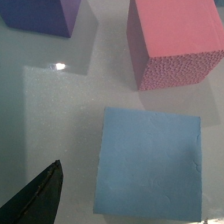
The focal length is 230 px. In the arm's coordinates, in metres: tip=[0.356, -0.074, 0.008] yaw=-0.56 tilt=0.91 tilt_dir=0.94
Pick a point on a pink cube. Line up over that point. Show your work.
Pink cube: pixel (176, 31)
Where the gripper would land: (139, 166)
Error right in the picture ~ 0.024 m
Error up in the picture ~ 0.089 m
Picture right, in the arm's axes = (cos(yaw), sin(yaw)) = (cos(-0.56), sin(-0.56)) = (0.847, -0.531)
Picture up, in the arm's axes = (-sin(yaw), cos(yaw)) = (0.531, 0.847)
Move = error right * picture right + error up * picture up = 0.024 * (0.847, -0.531) + 0.089 * (0.531, 0.847) = (0.068, 0.063) m
Target = tip + move = (0.356, -0.074) + (0.068, 0.063) = (0.424, -0.011) m
Length of the move = sqrt(0.068**2 + 0.063**2) = 0.093 m
Lined up to begin with (within 0.02 m)? 0.093 >= 0.02, so no
